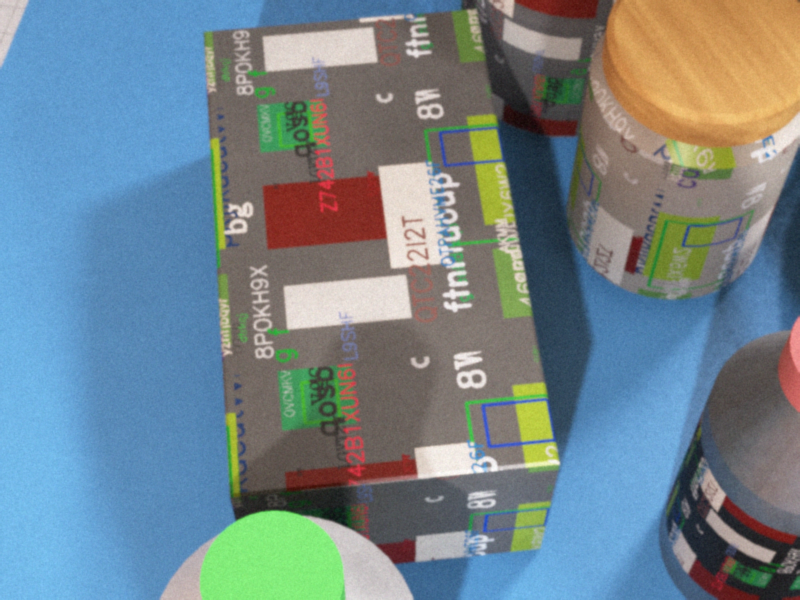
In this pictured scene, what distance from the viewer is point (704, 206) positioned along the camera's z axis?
1.480 feet

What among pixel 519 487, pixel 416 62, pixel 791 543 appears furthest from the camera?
pixel 416 62

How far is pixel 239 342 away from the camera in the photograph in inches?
16.64

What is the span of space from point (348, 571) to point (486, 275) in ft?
0.421

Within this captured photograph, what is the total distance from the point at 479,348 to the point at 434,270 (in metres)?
0.029

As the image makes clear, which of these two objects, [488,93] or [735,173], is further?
[488,93]

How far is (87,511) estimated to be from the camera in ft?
1.526

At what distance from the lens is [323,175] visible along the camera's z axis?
1.486ft

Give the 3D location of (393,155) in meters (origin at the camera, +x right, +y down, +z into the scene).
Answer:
(-0.002, -0.045, 0.457)

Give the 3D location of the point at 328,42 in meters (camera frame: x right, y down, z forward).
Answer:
(-0.023, -0.084, 0.480)

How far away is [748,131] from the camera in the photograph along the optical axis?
425 millimetres

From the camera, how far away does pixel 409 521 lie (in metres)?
0.428

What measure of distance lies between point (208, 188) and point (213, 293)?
0.044 meters

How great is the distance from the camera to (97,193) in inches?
20.77

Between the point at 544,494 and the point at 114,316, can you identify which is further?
the point at 114,316

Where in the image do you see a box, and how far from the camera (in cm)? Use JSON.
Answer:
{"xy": [375, 287], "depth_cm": 43.2}

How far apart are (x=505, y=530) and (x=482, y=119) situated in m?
0.128

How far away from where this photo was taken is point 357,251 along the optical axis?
43.9 cm
